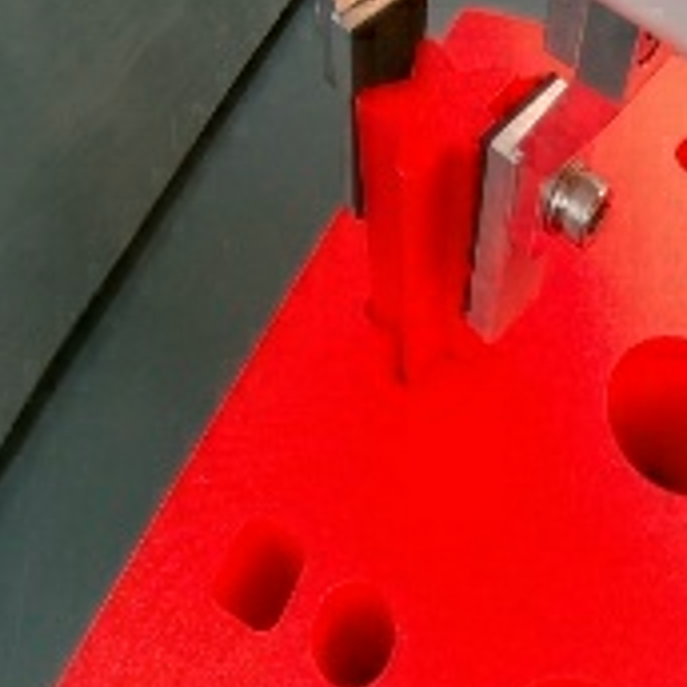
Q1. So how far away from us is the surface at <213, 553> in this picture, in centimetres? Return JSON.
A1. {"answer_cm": 14.5}

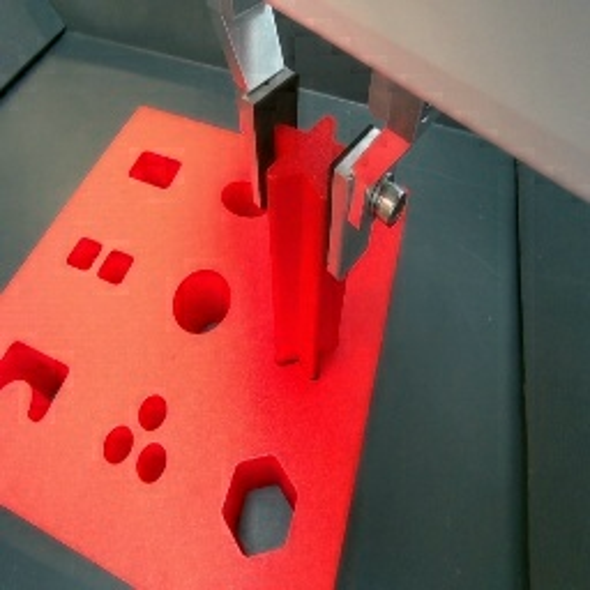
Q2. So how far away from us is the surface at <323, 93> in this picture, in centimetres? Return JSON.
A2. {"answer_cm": 38.4}

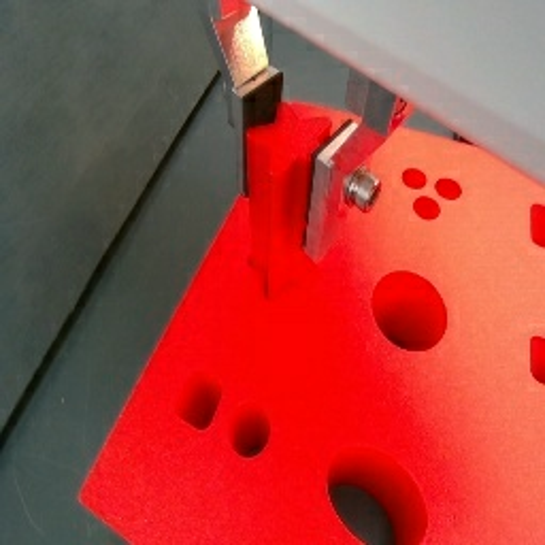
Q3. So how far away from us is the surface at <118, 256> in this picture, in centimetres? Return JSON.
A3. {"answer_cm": 25.8}

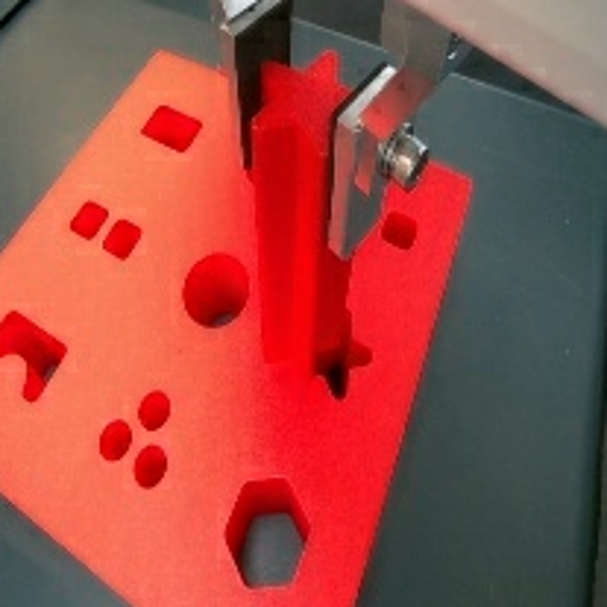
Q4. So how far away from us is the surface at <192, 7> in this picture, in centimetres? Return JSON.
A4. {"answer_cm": 41.9}

